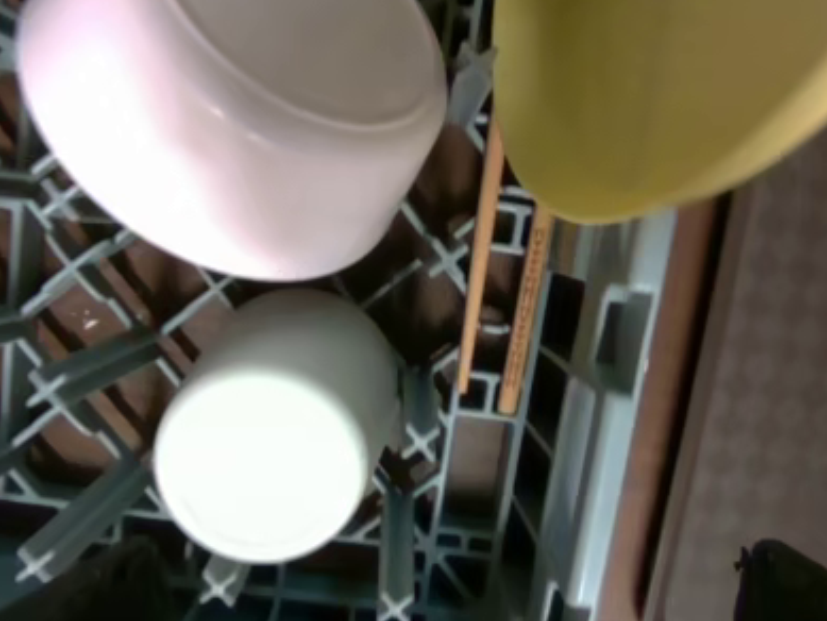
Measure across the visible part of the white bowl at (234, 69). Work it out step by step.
True span ≈ 10.5 cm
Edge pixels: (32, 115), (443, 115)
Span in pixels = 443 - 32 = 411 px
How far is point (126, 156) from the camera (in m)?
0.163
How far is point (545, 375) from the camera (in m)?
0.277
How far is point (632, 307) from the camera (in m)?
0.204
